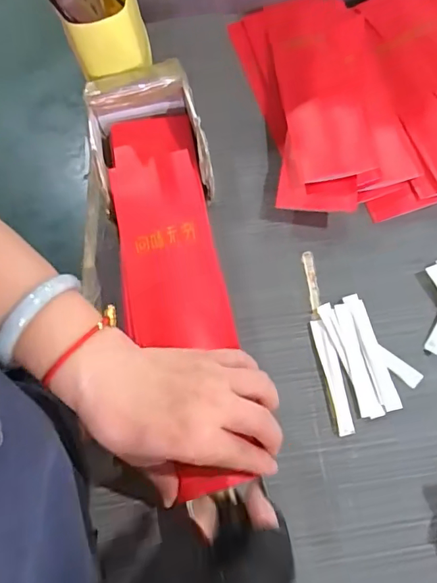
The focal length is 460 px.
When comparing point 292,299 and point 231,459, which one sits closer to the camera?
point 231,459

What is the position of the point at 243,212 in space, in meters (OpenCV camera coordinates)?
(0.026, -0.080, 0.448)

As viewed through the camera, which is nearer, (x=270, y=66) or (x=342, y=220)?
(x=342, y=220)

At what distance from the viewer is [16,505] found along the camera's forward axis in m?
0.227

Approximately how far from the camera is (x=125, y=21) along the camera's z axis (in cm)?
39.5

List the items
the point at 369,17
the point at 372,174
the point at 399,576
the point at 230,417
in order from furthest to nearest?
1. the point at 369,17
2. the point at 372,174
3. the point at 399,576
4. the point at 230,417

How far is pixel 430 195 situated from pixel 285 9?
29.4 centimetres

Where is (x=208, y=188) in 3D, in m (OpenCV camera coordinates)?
(-0.008, -0.100, 0.434)

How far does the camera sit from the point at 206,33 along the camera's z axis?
0.537 meters

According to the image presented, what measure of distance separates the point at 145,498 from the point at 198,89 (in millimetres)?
428

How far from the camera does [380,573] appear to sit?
0.344 metres

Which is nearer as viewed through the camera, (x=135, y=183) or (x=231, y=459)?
(x=231, y=459)

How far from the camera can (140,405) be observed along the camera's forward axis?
0.293 meters

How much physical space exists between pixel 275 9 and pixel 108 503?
53.6 cm

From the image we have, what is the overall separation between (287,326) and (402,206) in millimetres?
164

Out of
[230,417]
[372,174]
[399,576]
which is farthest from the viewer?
[372,174]

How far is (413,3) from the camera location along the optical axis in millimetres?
477

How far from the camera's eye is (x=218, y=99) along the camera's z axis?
520 mm

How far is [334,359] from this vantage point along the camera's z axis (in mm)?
392

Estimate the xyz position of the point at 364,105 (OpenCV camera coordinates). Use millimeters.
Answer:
(154, -195, 446)

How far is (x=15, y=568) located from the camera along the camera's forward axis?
220 mm

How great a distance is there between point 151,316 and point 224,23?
1.238 ft

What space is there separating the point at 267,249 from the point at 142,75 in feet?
0.702
